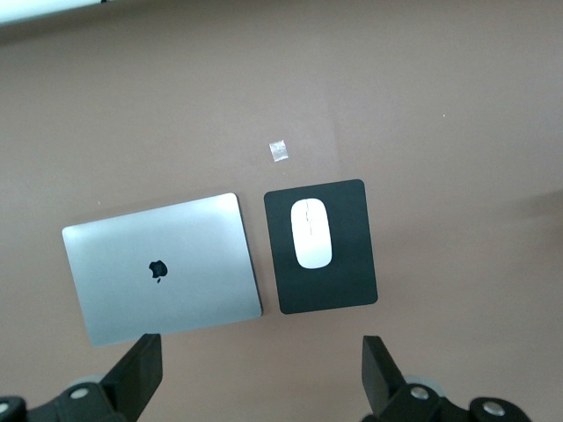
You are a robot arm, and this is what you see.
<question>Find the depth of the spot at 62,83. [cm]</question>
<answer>I'd say 55.8cm.</answer>
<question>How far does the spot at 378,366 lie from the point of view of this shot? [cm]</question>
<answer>Close to 12.1cm.</answer>
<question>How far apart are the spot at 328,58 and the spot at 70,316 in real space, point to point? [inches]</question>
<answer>It's about 24.3in.</answer>
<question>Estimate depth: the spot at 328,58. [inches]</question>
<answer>About 21.0in.</answer>
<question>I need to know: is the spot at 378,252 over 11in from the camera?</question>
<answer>yes</answer>
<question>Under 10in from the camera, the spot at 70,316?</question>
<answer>no</answer>
